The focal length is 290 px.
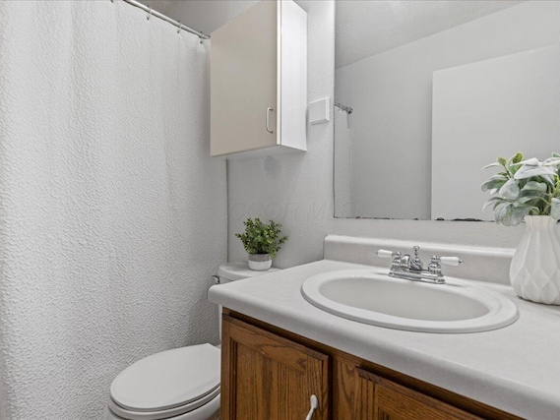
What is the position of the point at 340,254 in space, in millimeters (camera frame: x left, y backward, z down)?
(-233, -1115, 170)

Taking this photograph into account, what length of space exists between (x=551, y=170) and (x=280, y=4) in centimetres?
102

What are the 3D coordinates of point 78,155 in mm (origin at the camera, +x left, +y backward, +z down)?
(757, -1131, -204)

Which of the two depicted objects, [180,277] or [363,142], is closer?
[363,142]

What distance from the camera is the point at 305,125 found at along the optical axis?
1.24 metres

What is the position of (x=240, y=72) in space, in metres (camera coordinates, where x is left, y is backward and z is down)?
(0.16, -1.23, -0.58)

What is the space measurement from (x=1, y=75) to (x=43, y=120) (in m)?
0.16

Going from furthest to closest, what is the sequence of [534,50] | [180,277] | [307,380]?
1. [180,277]
2. [534,50]
3. [307,380]

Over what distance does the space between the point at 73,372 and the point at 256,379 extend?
0.85 m

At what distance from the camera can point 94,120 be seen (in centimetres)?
117

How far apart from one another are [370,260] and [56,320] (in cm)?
114

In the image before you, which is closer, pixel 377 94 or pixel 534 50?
pixel 534 50

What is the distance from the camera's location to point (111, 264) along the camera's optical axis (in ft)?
3.98

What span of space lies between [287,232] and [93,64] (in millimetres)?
1028

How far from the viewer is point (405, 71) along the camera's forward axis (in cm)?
102

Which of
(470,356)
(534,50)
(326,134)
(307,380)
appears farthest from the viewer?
(326,134)

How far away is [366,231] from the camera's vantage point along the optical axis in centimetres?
108

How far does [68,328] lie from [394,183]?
1.30m

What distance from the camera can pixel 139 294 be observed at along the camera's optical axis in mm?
1292

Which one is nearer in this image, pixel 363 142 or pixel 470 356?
pixel 470 356

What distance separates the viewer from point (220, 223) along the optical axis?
62.4 inches

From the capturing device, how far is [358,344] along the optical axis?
1.64ft

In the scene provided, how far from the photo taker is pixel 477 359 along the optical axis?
0.41 metres
